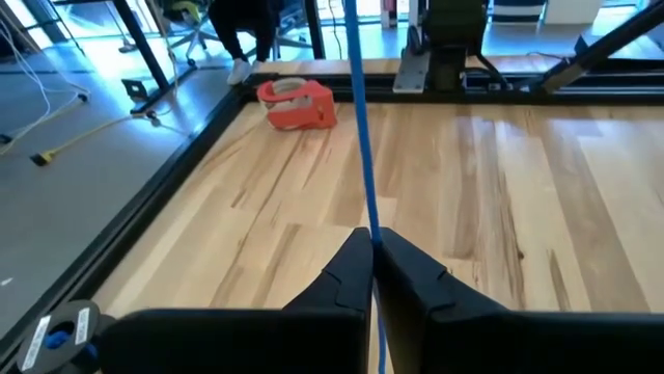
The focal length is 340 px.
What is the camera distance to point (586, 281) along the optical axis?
30.6 centimetres

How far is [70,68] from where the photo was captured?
12.426 ft

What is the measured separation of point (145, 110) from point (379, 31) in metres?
2.215

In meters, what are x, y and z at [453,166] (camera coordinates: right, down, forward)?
(0.157, -0.032, 0.445)

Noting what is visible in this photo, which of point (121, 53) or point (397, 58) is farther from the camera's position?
point (121, 53)

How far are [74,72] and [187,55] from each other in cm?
148.0

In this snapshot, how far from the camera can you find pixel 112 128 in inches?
103.38

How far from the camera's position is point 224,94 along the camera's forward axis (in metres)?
2.806

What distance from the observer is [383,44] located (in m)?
2.973

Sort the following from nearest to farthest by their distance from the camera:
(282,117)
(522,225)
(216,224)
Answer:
(522,225) < (216,224) < (282,117)

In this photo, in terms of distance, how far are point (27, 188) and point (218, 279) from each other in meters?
2.603

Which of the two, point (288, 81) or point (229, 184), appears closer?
point (229, 184)

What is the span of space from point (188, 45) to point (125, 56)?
3.150ft

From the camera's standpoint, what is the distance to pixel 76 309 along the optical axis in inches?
12.82

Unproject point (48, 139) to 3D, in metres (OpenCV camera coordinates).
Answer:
(-2.265, -0.404, 2.621)

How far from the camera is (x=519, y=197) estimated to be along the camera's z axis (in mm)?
390

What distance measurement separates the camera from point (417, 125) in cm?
52.7

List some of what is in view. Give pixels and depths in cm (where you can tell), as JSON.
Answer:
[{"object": "thin blue cord", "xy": [359, 124]}, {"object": "pale wooden tabletop", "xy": [498, 187], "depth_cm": 40.6}]
